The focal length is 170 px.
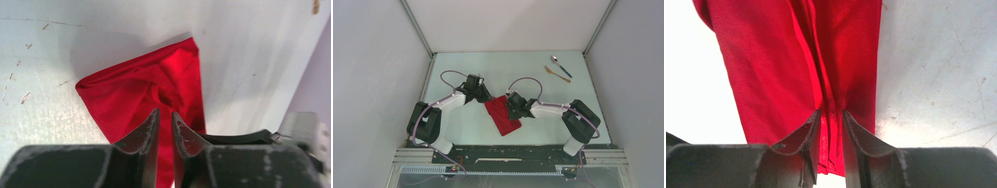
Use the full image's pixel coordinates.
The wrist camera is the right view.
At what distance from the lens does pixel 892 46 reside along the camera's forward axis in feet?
0.42

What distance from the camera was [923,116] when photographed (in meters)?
0.14

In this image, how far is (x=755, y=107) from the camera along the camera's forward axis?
0.17 meters

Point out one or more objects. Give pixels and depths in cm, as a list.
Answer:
- napkin [767, 59]: 14.6 cm

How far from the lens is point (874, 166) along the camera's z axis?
1.86 inches

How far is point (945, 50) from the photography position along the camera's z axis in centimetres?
12.0

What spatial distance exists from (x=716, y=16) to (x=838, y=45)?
0.339 feet

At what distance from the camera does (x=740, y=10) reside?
133 millimetres

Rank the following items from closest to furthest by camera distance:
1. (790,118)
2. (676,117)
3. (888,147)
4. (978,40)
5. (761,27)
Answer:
1. (888,147)
2. (978,40)
3. (761,27)
4. (790,118)
5. (676,117)

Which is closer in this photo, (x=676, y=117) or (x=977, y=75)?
(x=977, y=75)

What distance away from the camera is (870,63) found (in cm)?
13.1

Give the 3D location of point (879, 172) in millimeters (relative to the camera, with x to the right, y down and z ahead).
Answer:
(13, 21, 45)

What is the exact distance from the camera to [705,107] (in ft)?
0.65

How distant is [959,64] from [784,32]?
13.6cm

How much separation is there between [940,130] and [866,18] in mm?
111

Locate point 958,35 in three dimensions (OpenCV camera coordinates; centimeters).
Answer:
(8.7, -4.0, 11.5)

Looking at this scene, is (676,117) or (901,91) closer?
(901,91)

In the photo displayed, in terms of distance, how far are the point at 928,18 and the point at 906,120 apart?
0.266 ft
